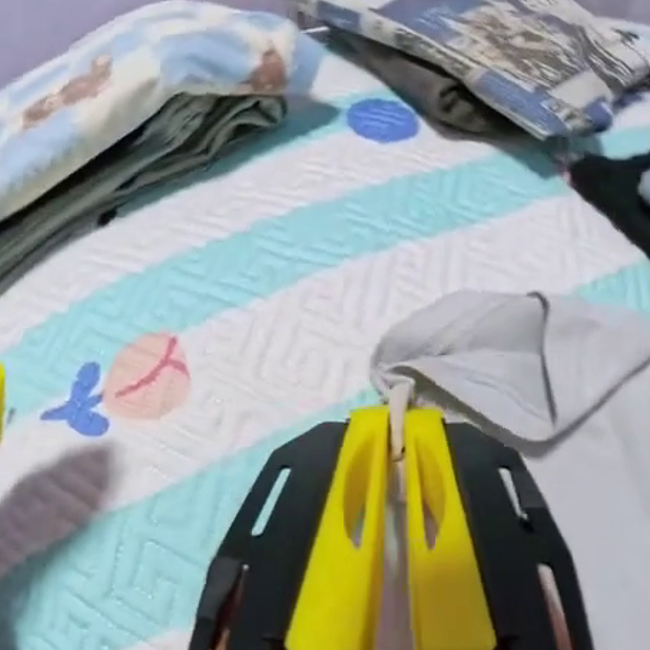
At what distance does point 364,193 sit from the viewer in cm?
25.5

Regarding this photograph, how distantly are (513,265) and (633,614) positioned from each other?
0.19m

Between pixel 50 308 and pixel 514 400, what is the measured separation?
26.6 cm

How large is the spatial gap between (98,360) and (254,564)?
6.87 inches

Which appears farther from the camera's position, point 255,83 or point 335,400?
point 255,83

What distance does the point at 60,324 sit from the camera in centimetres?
21.8

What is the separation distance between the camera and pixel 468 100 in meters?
0.27

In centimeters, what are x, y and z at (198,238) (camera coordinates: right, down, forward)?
(-7.7, -5.4, 24.3)

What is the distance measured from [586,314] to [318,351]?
0.443 feet

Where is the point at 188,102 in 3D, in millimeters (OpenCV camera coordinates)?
(-96, -155, 257)

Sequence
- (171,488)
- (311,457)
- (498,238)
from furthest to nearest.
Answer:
(498,238) → (171,488) → (311,457)

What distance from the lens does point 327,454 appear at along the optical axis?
0.10 m

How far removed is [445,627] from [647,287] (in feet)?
0.81

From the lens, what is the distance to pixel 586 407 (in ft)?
0.50

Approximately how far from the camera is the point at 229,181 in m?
0.28

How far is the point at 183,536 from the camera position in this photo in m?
0.15

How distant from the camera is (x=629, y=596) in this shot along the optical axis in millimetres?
110

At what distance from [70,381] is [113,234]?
0.11 metres

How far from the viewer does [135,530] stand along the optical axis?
15.2 cm

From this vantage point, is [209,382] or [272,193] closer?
[209,382]

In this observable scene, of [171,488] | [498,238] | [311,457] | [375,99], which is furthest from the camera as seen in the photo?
[375,99]

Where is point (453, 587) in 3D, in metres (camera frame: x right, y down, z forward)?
(0.021, 0.045, 0.057)

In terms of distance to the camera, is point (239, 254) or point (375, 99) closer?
point (239, 254)
